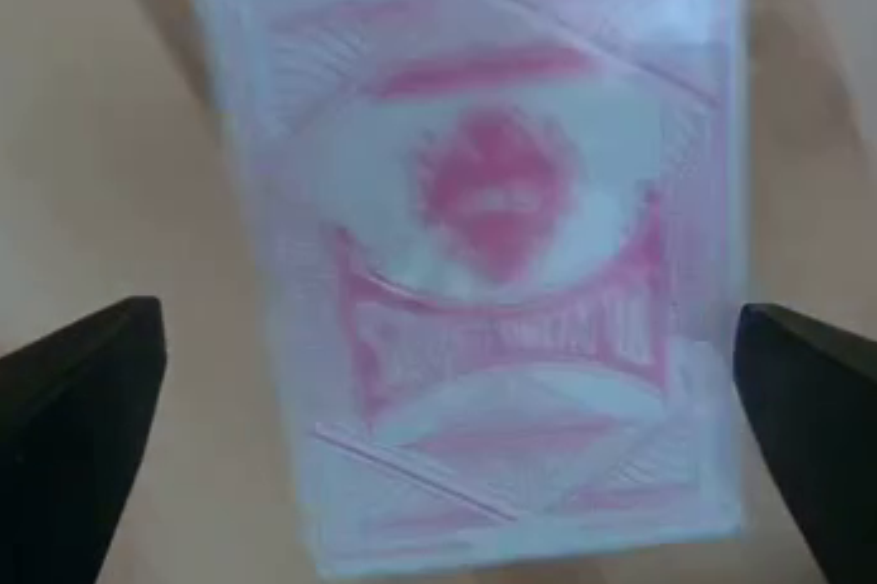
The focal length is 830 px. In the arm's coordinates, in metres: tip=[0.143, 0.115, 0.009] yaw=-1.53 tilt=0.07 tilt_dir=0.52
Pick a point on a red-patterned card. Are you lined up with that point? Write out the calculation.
Red-patterned card: pixel (483, 228)
Where the gripper would land: (458, 312)
Offset right in the picture ~ 0.003 m
Offset up in the picture ~ 0.012 m
Picture right, in the arm's axes = (cos(yaw), sin(yaw)) = (cos(-1.53), sin(-1.53)) = (0.041, -0.999)
Picture up, in the arm's axes = (-sin(yaw), cos(yaw)) = (0.999, 0.041)
Move = offset right * picture right + offset up * picture up = 0.003 * (0.041, -0.999) + 0.012 * (0.999, 0.041) = (0.012, -0.003) m
Goal = tip + move = (0.143, 0.115) + (0.012, -0.003) = (0.155, 0.112) m
Length of the move = sqrt(0.012**2 + (-0.003)**2) = 0.012 m
Lined up (within 0.02 m)? 0.012 < 0.02, so yes
